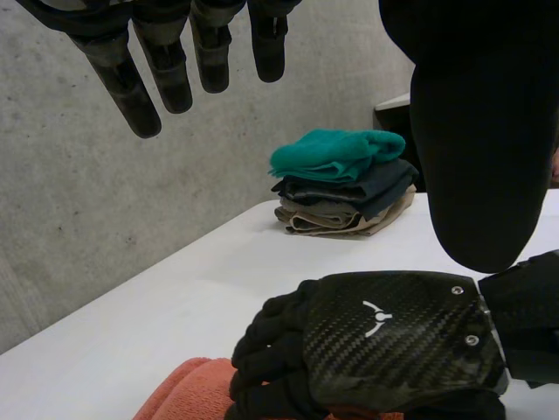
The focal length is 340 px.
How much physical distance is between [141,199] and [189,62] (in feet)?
1.195

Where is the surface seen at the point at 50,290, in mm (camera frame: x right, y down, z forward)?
(-410, 137, 605)

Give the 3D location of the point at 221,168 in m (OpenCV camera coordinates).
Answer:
(-0.160, -0.121, 0.931)

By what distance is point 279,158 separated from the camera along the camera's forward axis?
2.189 feet

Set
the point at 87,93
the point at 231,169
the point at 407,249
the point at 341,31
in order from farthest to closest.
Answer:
the point at 341,31
the point at 231,169
the point at 87,93
the point at 407,249

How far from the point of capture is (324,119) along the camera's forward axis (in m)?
1.368

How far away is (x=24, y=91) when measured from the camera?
57.6 cm

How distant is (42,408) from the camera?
0.400 m

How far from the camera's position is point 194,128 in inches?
33.81

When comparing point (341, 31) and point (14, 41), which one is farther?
point (341, 31)

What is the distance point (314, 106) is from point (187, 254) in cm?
80.1

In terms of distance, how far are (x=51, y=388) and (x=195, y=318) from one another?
19.3cm

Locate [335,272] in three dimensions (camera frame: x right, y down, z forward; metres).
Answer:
(0.086, 0.093, 0.535)

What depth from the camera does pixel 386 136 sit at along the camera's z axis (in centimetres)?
61.7

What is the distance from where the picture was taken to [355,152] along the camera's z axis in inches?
22.88

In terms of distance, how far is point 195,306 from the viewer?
53.8 cm

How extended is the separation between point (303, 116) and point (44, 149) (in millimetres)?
853

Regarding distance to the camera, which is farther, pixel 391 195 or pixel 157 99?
pixel 157 99

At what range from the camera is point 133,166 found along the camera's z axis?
0.730 metres

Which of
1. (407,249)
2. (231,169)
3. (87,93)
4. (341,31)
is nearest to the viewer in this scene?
(407,249)

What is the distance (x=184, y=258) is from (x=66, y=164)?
0.293 metres

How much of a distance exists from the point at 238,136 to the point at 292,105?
30.5cm

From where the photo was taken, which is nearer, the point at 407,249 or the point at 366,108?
the point at 407,249
